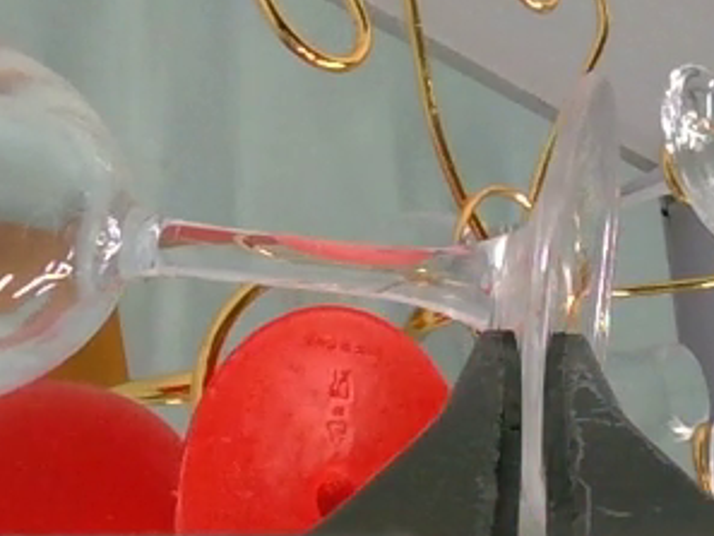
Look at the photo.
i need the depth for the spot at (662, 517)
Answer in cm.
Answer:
approx. 7.9 cm
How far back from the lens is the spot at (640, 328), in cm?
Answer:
approx. 95.7 cm
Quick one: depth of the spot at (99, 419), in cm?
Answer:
approx. 26.9 cm
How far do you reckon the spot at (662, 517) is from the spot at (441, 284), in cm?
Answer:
approx. 8.1 cm
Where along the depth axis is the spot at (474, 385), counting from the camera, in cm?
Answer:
approx. 11.6 cm
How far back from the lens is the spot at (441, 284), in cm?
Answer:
approx. 15.7 cm
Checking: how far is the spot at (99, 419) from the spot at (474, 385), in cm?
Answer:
approx. 17.2 cm
